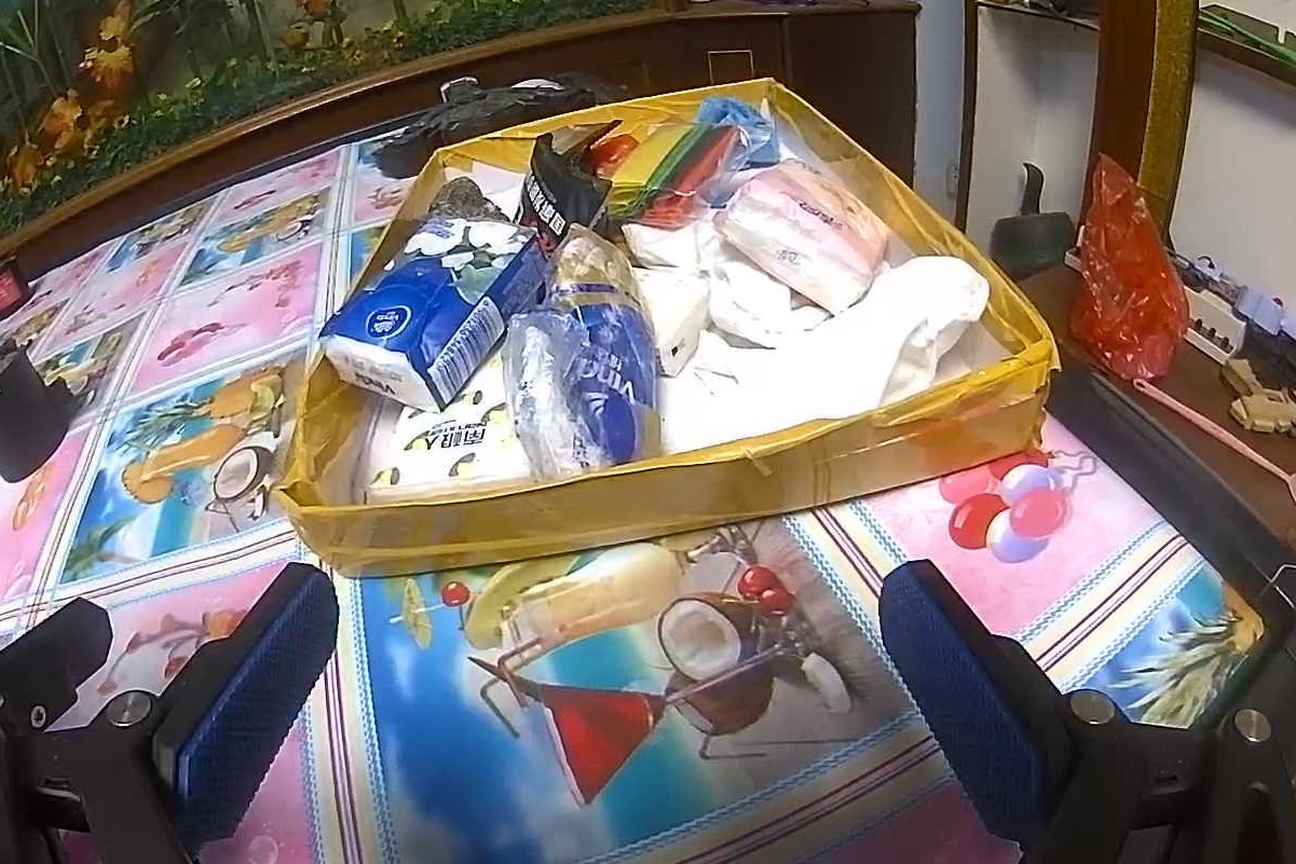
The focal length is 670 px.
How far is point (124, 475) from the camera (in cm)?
25.6
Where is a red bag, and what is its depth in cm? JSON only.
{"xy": [1128, 316], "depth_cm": 74.7}
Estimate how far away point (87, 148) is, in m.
1.069
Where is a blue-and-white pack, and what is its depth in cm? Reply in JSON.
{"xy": [414, 336], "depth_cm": 20.9}
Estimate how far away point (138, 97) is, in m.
1.083
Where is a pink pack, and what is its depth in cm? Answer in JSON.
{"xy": [799, 223], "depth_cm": 21.2}
